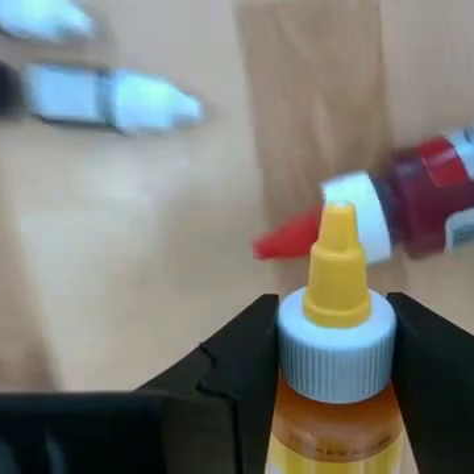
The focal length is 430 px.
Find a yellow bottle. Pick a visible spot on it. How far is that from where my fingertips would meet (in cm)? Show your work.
Where the fingertips would meet: pixel (337, 315), depth ≈ 11.0 cm
Yellow bottle: pixel (337, 425), depth ≈ 9.0 cm
Forward = object depth - fingertip depth = 9.0 - 11.0 = -2.0 cm
Right of the fingertips ≈ -0.2 cm
Down from the fingertips ≈ 2.0 cm
Distance = √(forward² + right² + down²) = √((-2.0)² + (-0.2)² + 2.0²) = 2.8 cm
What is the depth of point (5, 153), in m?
0.143
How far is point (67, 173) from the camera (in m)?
0.145
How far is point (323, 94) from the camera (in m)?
0.140
